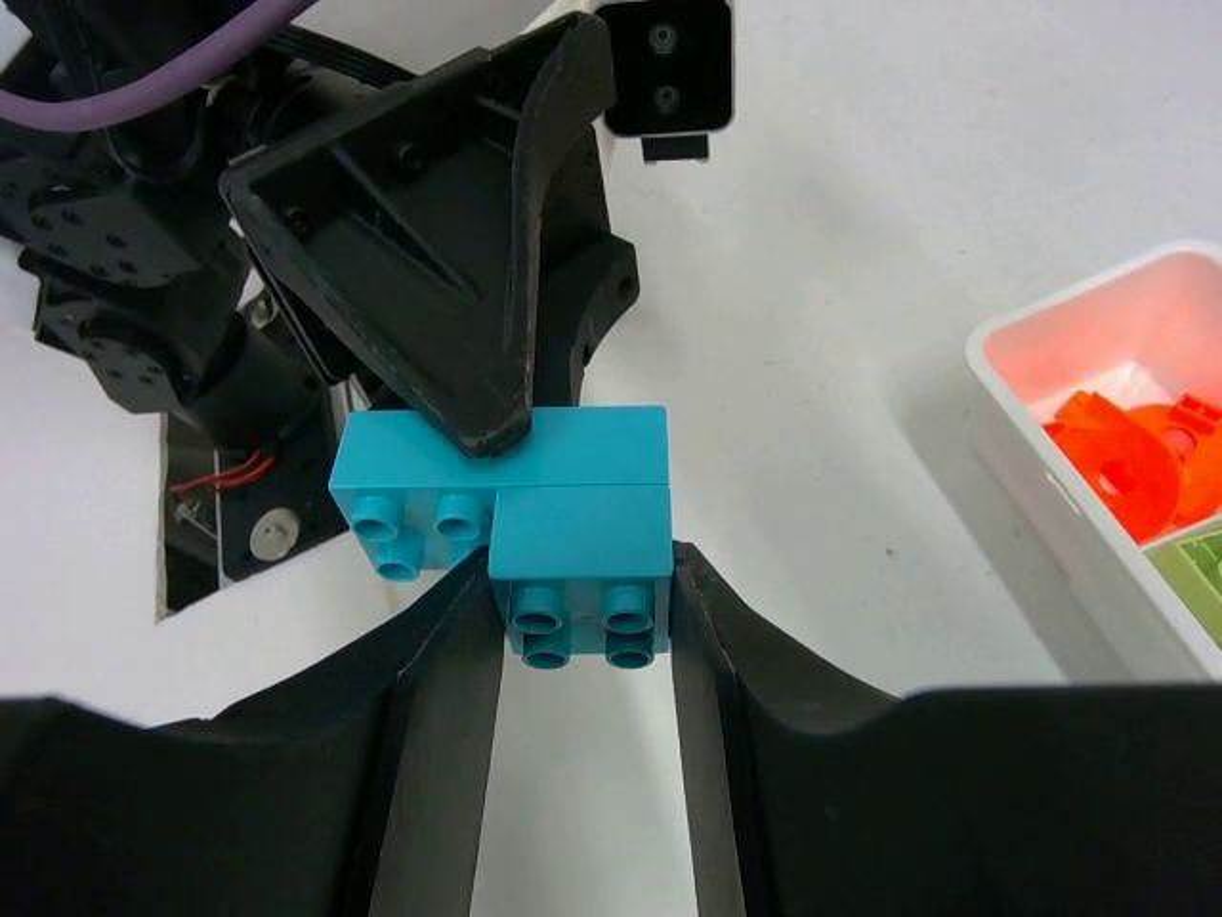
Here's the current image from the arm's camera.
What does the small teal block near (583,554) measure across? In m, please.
approximately 0.030 metres
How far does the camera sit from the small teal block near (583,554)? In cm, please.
approximately 13.1 centimetres
